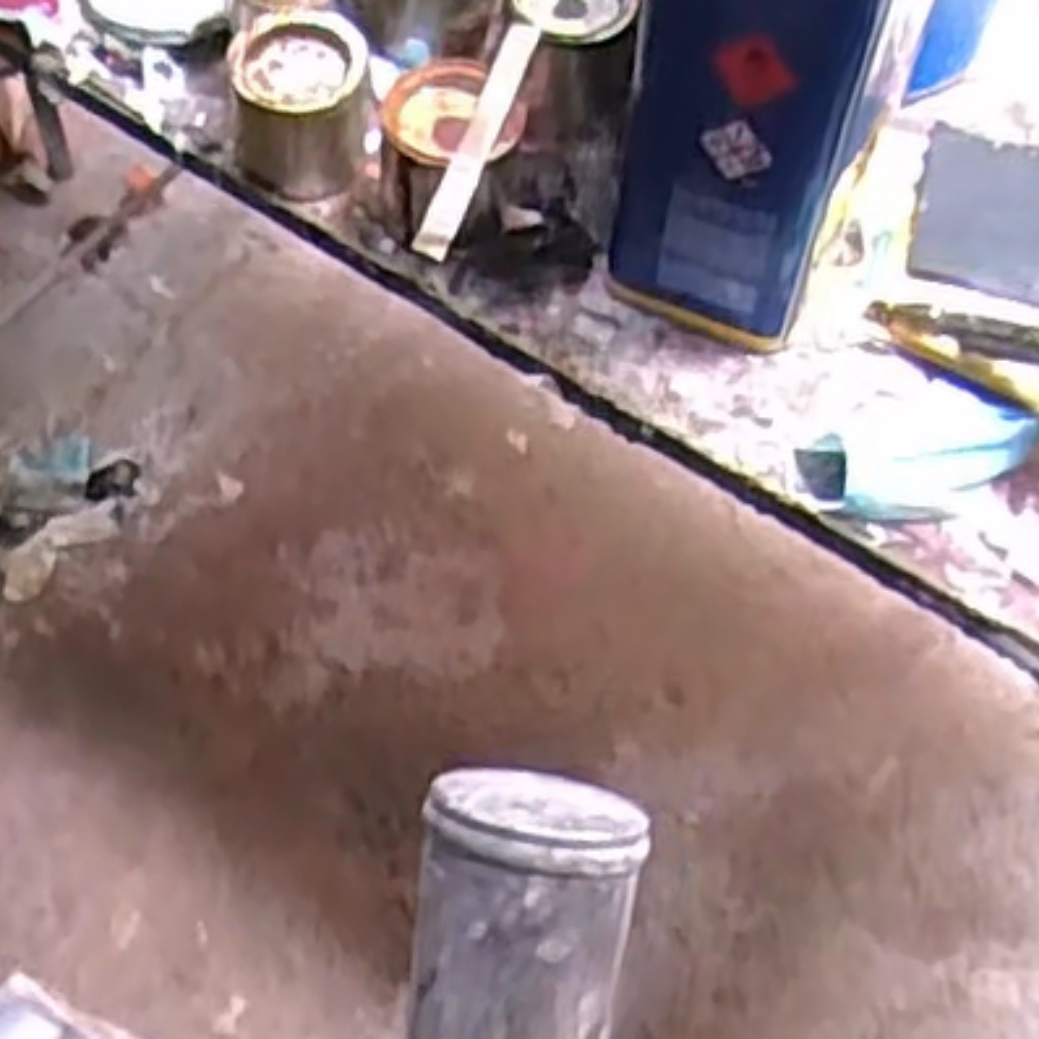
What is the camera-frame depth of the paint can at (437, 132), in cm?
83.5
